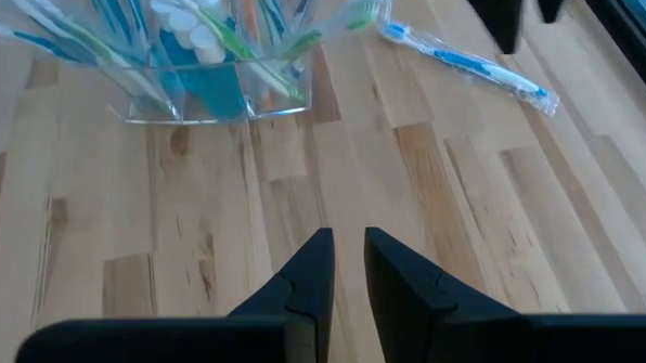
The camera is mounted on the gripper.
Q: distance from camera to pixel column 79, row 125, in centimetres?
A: 32.7 cm
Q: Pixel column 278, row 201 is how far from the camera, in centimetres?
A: 30.3 cm
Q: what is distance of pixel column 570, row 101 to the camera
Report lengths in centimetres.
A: 35.1 cm
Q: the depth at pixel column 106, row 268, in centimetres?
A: 27.6 cm
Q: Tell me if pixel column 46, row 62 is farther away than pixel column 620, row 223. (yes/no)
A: yes
